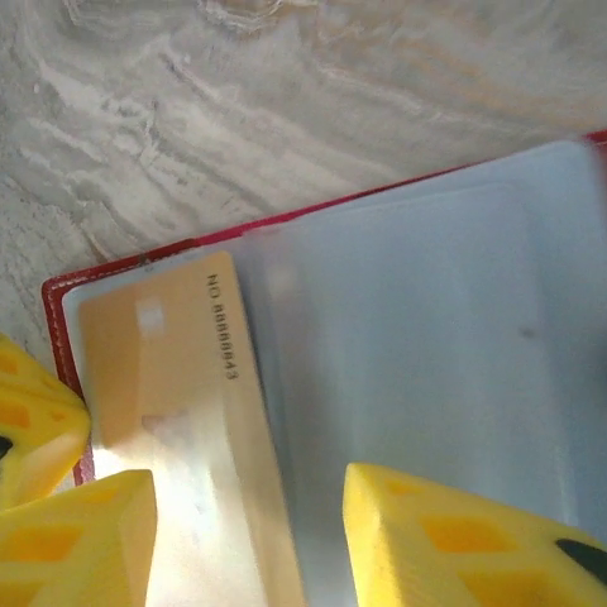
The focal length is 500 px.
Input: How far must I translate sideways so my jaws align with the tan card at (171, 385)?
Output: Left 2.0 cm.
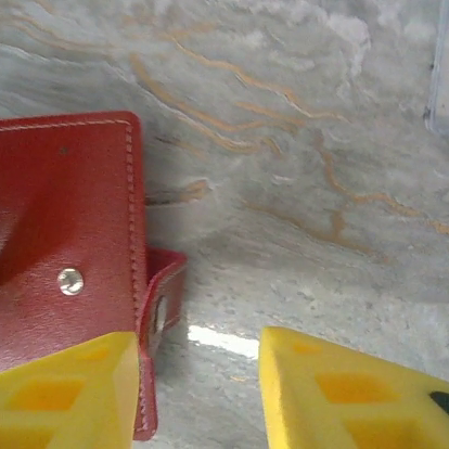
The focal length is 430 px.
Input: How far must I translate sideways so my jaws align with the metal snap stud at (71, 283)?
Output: Left 4.0 cm.
